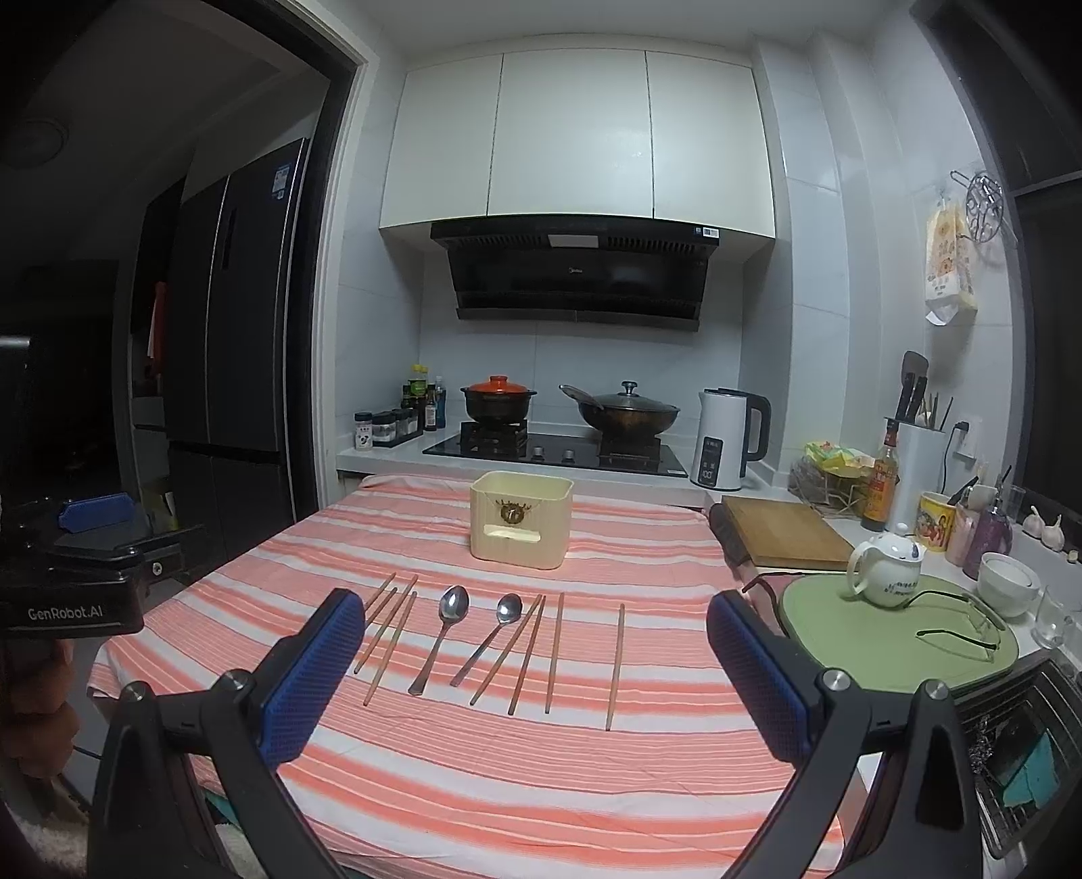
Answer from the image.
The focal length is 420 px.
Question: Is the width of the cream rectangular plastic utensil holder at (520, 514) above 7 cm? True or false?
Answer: True

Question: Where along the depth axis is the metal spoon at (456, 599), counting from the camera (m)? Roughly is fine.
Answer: About 0.54 m

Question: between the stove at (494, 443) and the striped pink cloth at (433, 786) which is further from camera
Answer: The stove

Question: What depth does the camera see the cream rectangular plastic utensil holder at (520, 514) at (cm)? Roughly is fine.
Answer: About 67 cm

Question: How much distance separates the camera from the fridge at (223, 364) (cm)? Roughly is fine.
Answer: About 111 cm

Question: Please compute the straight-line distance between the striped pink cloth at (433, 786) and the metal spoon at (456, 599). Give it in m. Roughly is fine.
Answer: About 0.29 m

